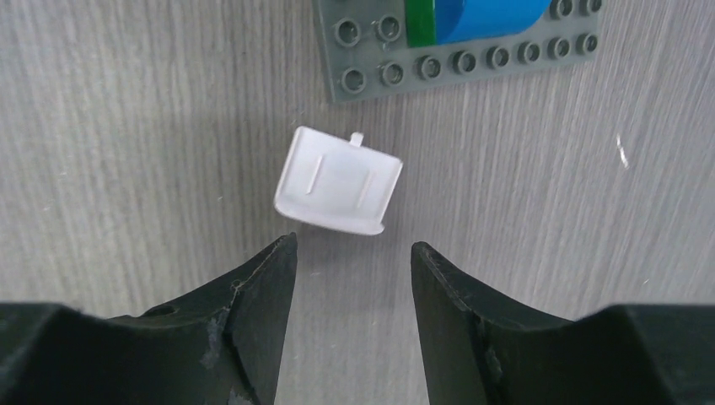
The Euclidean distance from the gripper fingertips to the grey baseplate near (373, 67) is 7.0 cm.
